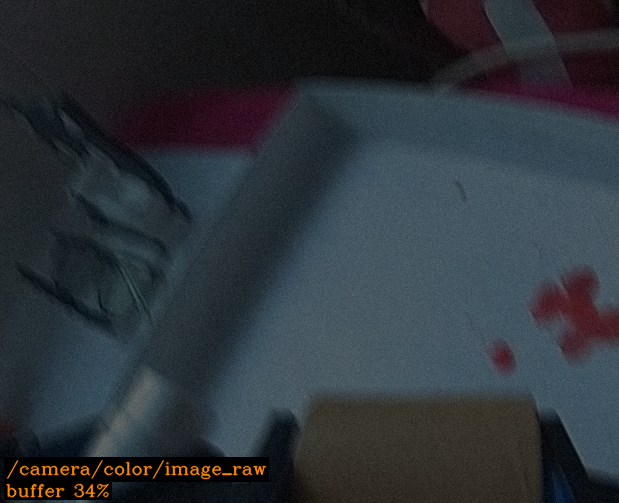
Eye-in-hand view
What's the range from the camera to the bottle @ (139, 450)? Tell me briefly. I'd estimate 17.0 centimeters.
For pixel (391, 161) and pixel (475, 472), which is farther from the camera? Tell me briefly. Pixel (391, 161), by depth.
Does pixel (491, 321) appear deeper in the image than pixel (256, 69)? No.
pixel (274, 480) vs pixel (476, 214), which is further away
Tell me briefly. It would be pixel (476, 214).
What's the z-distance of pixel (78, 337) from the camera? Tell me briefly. It's 38.1 centimeters away.
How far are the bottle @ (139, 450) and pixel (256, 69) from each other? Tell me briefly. They're about 50.8 centimeters apart.
